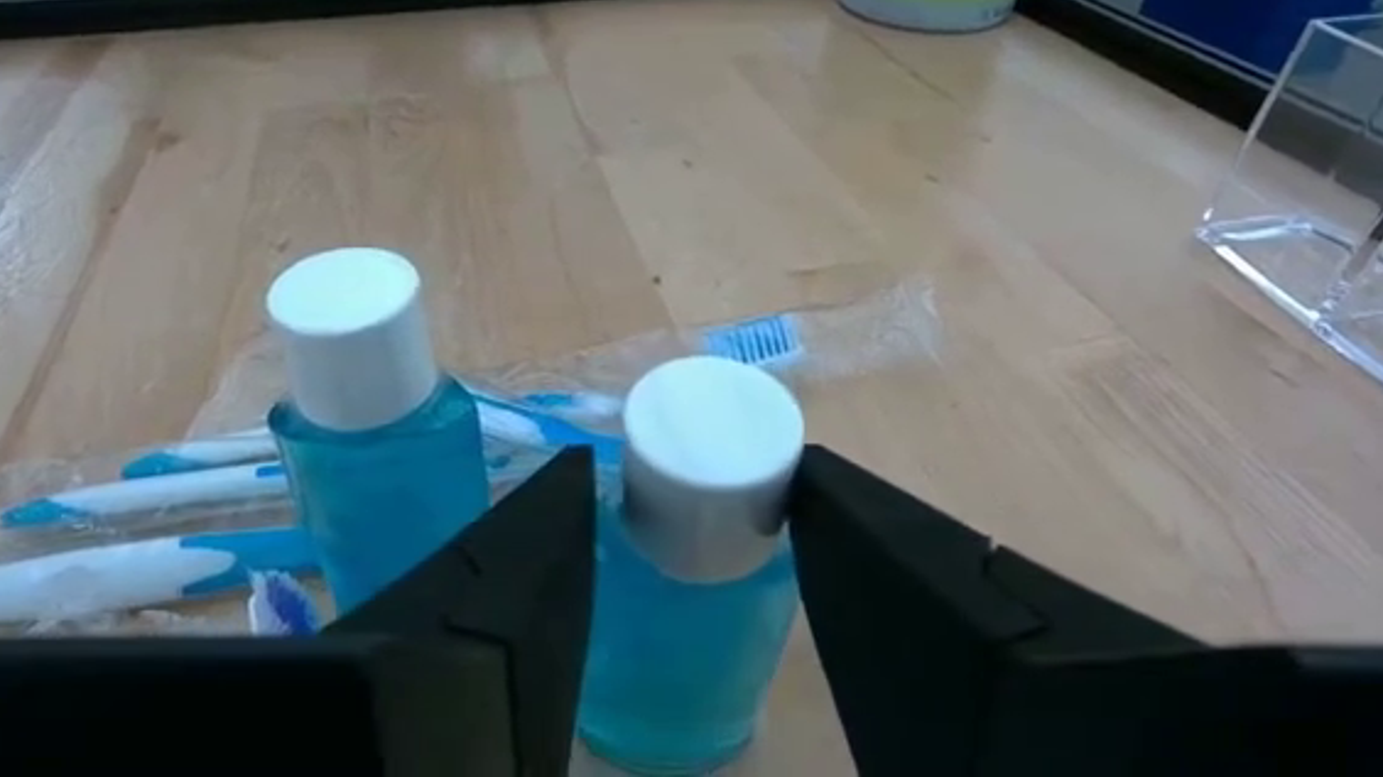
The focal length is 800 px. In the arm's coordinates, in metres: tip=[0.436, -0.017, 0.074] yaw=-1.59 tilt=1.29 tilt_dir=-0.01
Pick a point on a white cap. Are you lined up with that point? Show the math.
White cap: pixel (712, 417)
Where the gripper would land if lowered straight down: (690, 473)
Gap right in the image ≈ 0.001 m
Gap up in the image ≈ -0.004 m
Image right, in the arm's axes = (cos(yaw), sin(yaw)) = (cos(-1.59), sin(-1.59)) = (-0.019, -1.000)
Image up, in the arm's axes = (-sin(yaw), cos(yaw)) = (1.000, -0.019)
Move = gap right × image right + gap up × image up = 0.001 × (-0.019, -1.000) + (-0.004) × (1.000, -0.019) = (-0.004, -0.001) m
Goal = tip + move = (0.436, -0.017) + (-0.004, -0.001) = (0.432, -0.018) m
Length of the move = √((-0.004)² + (-0.001)²) = 0.004 m
Lined up (within 0.02 m)? 0.004 < 0.02, so yes
